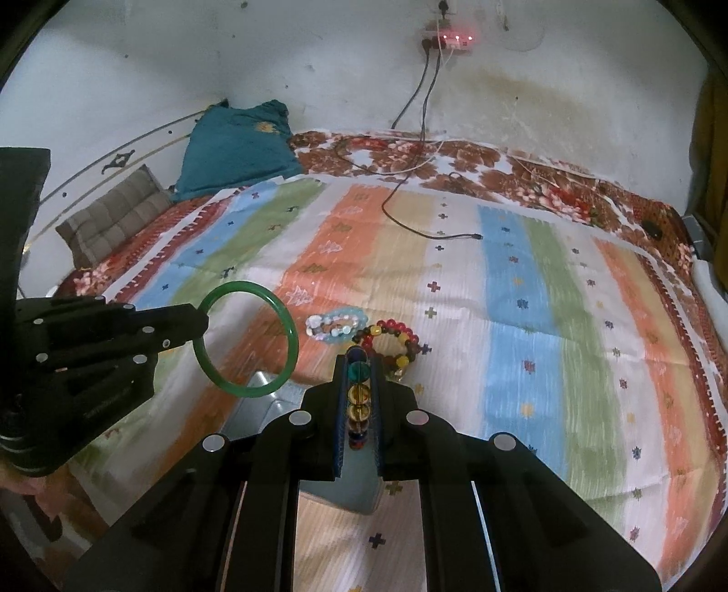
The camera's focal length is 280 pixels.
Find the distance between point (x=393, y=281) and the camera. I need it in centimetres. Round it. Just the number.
42
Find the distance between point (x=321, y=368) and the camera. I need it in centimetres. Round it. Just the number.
32
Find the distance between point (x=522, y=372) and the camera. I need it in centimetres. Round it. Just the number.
30
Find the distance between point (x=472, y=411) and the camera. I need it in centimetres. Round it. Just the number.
27
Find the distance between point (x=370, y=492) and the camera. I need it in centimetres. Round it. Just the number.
17
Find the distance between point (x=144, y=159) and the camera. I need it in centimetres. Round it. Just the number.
67
